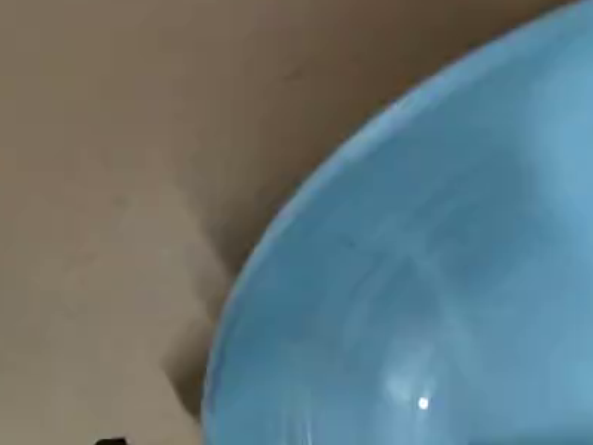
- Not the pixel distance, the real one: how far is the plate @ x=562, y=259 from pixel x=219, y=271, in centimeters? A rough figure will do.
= 7
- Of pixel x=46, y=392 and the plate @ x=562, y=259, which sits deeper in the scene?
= pixel x=46, y=392
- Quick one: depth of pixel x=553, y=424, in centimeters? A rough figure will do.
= 12
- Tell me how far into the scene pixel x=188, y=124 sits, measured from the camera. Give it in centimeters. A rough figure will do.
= 12
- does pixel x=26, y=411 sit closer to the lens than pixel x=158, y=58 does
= No
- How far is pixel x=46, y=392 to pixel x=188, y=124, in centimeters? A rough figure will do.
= 10
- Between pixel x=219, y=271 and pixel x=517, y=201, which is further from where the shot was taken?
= pixel x=219, y=271
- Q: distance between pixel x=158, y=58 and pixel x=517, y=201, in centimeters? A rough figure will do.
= 7
